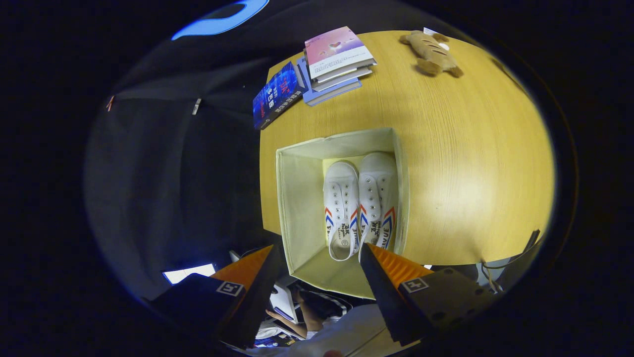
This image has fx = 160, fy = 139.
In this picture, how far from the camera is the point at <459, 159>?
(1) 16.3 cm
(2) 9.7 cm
1
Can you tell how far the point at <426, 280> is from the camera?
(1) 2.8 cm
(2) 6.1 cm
2
